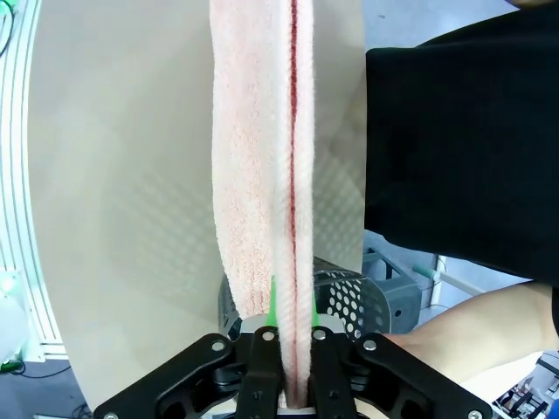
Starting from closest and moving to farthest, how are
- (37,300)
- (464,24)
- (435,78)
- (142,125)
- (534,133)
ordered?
(534,133), (435,78), (142,125), (37,300), (464,24)

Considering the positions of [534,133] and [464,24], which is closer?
[534,133]

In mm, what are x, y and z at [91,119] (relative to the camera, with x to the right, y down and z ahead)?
(-294, -148, 414)

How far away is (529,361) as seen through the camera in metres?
1.08

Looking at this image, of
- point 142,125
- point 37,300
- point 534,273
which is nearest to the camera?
point 534,273

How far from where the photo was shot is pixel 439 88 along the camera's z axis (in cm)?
39.2

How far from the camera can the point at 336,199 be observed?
0.56 m

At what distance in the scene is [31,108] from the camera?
37.6 cm

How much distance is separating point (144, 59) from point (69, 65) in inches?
5.12

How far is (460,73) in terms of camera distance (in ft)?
1.15

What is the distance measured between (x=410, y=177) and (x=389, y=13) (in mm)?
1445

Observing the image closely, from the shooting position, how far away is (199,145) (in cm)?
47.4

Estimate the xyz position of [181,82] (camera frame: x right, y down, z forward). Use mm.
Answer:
(-154, -206, 446)

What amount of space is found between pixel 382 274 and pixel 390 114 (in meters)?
1.22

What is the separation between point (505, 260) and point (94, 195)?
0.61 m

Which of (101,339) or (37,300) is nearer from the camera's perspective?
(101,339)

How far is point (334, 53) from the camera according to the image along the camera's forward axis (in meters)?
0.51

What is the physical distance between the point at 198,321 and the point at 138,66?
0.44m

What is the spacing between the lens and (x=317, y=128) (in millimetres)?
525

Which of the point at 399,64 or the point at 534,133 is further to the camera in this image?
the point at 399,64

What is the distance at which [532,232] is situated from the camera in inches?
11.50

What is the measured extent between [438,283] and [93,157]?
2036mm

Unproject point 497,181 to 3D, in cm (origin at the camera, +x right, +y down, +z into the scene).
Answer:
(27.0, -4.2, 32.8)
